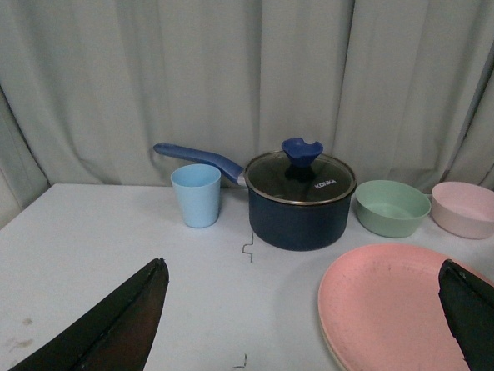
Measured sideways from the fingers, the position of the pink plate seen at 387,334 is 125 mm right.
The TCP, moving up or down in the tool frame to center on the pink plate seen at 387,334, needs to go 251 mm down.
The approach-axis offset between the TCP and the pink plate seen at 387,334 is 160 mm.
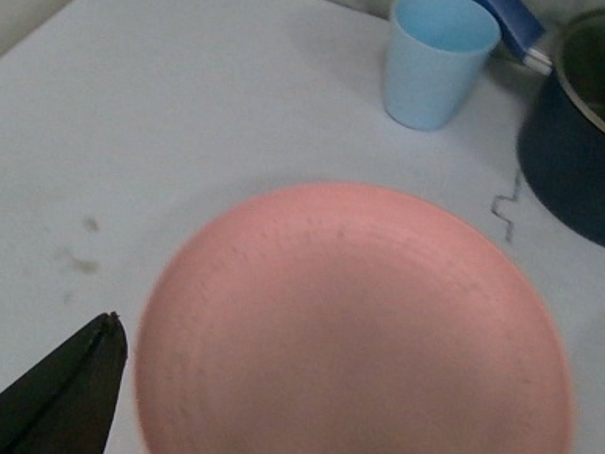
The TCP, moving up or down in the tool frame to center on the pink plate seen at 356,386, needs to go 196 mm down.
The approach-axis offset between the TCP and the pink plate seen at 356,386 is 164 mm.
